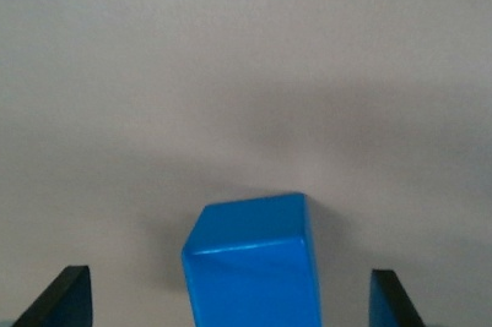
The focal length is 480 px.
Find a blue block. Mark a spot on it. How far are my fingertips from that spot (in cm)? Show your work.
Where the fingertips would meet: pixel (235, 281), depth ≈ 16.4 cm
Blue block: pixel (248, 260), depth ≈ 18.0 cm
Ahead = object depth - fingertip depth = 18.0 - 16.4 = 1.6 cm
Right of the fingertips ≈ 0.4 cm
Down from the fingertips ≈ -0.2 cm
Straight-line distance = sqrt(ahead^2 + right^2 + down^2) = sqrt(1.6^2 + 0.4^2 + (-0.2)^2) = 1.7 cm
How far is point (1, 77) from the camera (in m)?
0.223
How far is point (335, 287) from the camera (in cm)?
23.0
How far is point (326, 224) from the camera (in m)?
0.224
